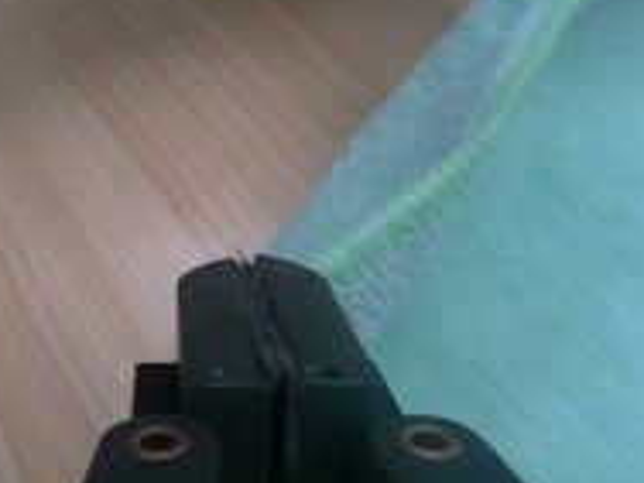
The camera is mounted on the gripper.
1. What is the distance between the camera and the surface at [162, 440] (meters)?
0.070 metres
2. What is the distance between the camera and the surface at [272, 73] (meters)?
0.238 metres
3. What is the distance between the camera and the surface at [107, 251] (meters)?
0.196 metres
